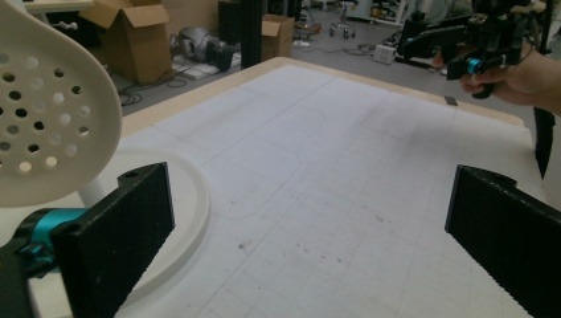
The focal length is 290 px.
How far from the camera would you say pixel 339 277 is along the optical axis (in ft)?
0.799

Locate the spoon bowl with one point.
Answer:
(45,119)

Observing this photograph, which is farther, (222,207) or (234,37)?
(234,37)

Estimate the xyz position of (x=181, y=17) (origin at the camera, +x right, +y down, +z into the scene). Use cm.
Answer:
(-86.1, -123.0, 248.8)

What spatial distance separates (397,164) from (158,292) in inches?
12.49

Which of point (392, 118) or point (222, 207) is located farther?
point (392, 118)

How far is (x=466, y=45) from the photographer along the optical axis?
1.248 ft

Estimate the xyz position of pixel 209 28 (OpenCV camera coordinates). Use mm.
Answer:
(-701, -1288, 2822)

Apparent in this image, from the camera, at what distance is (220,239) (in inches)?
10.50

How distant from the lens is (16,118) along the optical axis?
0.157 m

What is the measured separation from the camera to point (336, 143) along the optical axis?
0.421 metres

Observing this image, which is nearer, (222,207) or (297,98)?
(222,207)

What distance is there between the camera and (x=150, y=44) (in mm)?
2034

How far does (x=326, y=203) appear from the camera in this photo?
317 millimetres

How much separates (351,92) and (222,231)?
427 mm

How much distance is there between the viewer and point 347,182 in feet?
1.148

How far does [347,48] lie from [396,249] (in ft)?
11.176

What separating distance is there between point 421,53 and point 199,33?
2364mm
